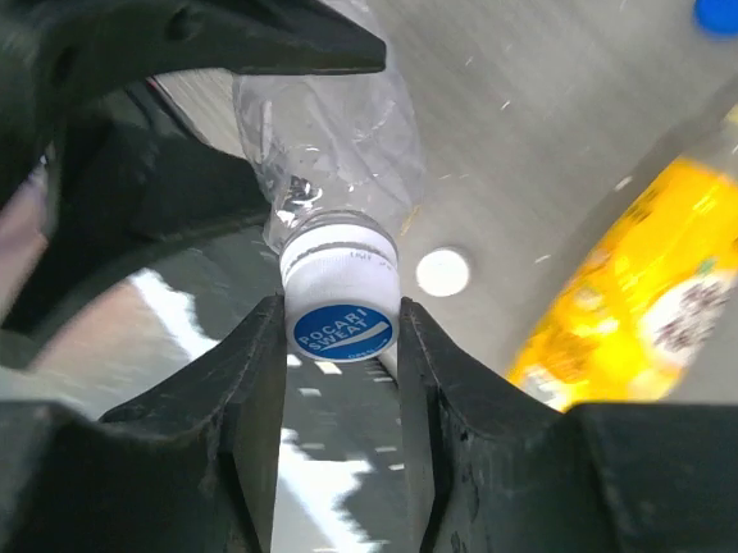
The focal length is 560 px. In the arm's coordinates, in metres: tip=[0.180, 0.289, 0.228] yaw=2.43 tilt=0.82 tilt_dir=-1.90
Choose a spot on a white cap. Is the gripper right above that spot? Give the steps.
White cap: at (337, 261)
Going straight down, the gripper lands at: (342, 310)
Gap right in the image ≈ 0.004 m
Gap up in the image ≈ 0.015 m
Image right, in the arm's axes = (cos(yaw), sin(yaw)) = (cos(2.43), sin(2.43)) = (-0.757, 0.653)
Image up, in the arm's axes = (-sin(yaw), cos(yaw)) = (-0.653, -0.757)
Move = gap right × image right + gap up × image up = 0.004 × (-0.757, 0.653) + 0.015 × (-0.653, -0.757) = (-0.013, -0.009) m
New position = tip + move = (0.180, 0.289) + (-0.013, -0.009) = (0.167, 0.280) m
Distance to move = √((-0.013)² + (-0.009)²) = 0.016 m
Lined up (within 0.02 m)? 0.016 < 0.02, so yes
